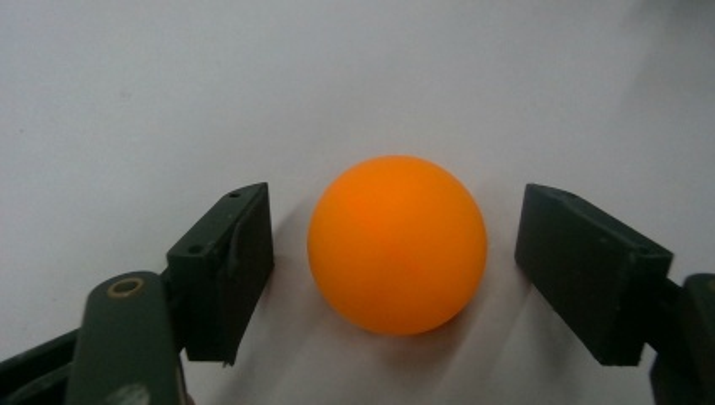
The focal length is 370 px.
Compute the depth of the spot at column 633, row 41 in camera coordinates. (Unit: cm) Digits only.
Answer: 14.9
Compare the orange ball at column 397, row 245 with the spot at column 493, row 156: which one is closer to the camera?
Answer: orange ball at column 397, row 245
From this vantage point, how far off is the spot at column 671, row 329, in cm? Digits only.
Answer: 5.7
